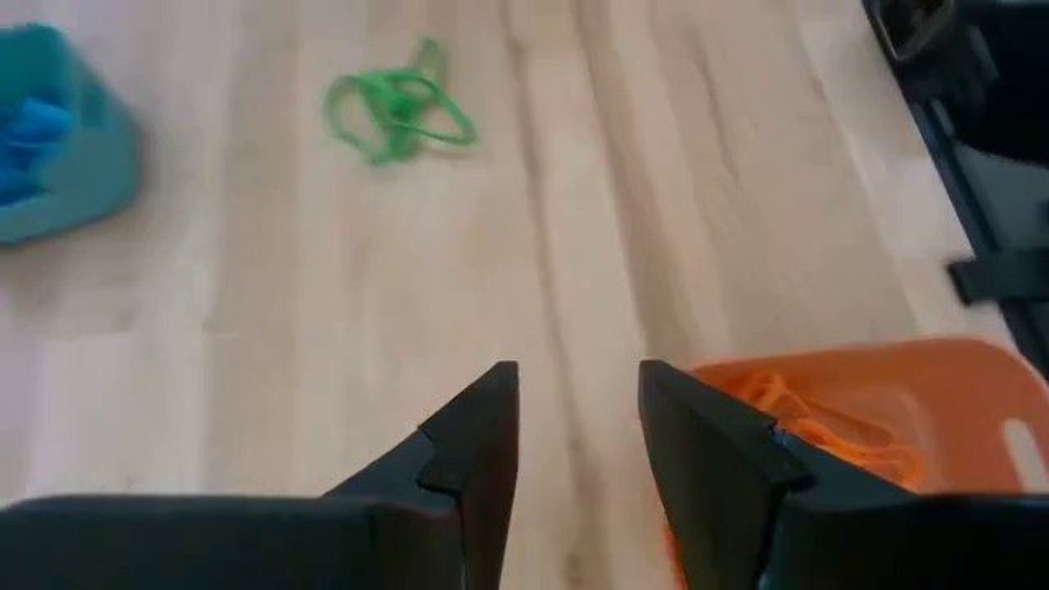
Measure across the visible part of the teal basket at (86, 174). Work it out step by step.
Physical size ≈ 10.0 cm
Edge pixels: (69, 46), (69, 228)
Size in pixels = 228 - 46 = 182 px
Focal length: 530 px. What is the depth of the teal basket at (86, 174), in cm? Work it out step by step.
Depth = focal length × physical size / size in pixels = 530 × 10.0 / 182 = 29.1 cm
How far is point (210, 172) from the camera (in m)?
0.324
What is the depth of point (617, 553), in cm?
24.2
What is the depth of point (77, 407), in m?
0.279
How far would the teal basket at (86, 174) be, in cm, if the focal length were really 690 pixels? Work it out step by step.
Depth = focal length × physical size / size in pixels = 690 × 10.0 / 182 = 37.9 cm
